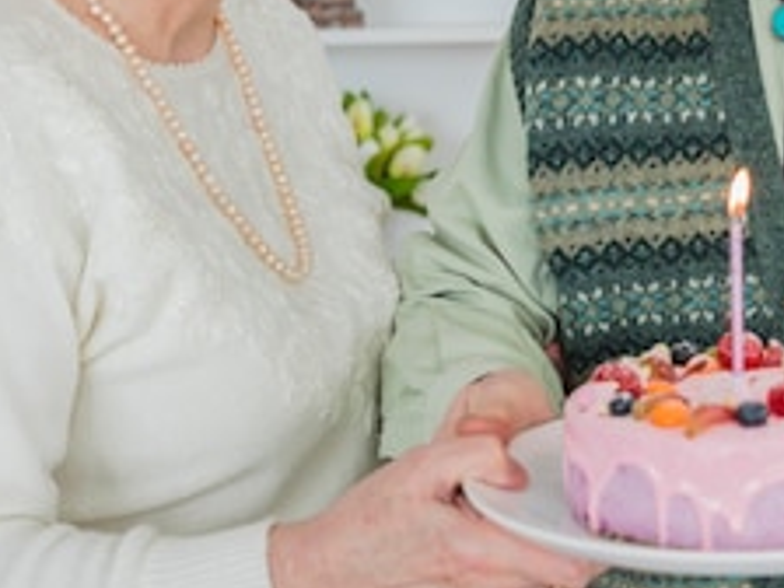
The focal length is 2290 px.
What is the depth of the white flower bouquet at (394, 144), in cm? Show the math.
Edges: (365, 91), (408, 211)
True size: about 18.5 cm
Size in the image = sqrt((408 - 365)^2 + (211 - 91)^2) = 127 px
Distance from the camera = focal length * true size / size in the image = 2290 * 18.5 / 127 = 333.6 cm
